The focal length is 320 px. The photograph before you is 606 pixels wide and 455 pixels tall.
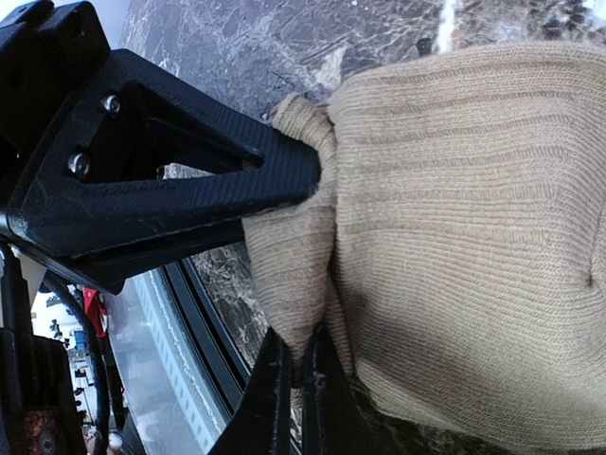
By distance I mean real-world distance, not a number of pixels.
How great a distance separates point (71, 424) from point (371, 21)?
151mm

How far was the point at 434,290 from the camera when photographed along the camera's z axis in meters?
0.064

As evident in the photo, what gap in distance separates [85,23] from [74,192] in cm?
5.4

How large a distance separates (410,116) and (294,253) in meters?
0.042

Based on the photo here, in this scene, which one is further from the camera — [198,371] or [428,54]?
[198,371]

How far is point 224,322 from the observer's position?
0.513ft

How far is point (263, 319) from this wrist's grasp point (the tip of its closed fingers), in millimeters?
51

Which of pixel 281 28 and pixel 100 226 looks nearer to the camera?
pixel 100 226

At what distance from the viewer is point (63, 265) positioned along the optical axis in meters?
0.077

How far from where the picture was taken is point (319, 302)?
0.078 meters

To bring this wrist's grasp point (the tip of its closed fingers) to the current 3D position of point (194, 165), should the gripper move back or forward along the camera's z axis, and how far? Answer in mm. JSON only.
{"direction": "forward", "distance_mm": 28}

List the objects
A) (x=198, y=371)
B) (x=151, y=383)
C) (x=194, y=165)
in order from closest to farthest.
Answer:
(x=194, y=165) → (x=198, y=371) → (x=151, y=383)

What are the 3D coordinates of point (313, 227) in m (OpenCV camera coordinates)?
(0.005, 0.000, 0.079)

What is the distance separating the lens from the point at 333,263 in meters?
0.084

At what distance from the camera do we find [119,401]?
661 millimetres

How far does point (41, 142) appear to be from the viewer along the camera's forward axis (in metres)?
0.066

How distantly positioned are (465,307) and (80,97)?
11.1 centimetres

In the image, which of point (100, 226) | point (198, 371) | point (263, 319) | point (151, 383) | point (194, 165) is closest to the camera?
point (100, 226)

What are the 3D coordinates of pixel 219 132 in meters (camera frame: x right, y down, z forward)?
(-0.020, -0.026, 0.083)

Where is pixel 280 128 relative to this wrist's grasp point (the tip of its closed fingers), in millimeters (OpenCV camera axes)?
(-5, -58, 7)

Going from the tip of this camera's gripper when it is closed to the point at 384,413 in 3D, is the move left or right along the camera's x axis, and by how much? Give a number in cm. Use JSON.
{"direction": "right", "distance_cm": 2.5}

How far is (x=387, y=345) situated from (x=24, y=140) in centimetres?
10.9

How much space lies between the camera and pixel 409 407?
6.9 cm

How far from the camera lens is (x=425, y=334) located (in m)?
0.065

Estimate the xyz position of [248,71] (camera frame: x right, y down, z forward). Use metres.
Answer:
(-0.020, -0.069, 0.130)

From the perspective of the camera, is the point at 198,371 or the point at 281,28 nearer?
the point at 281,28
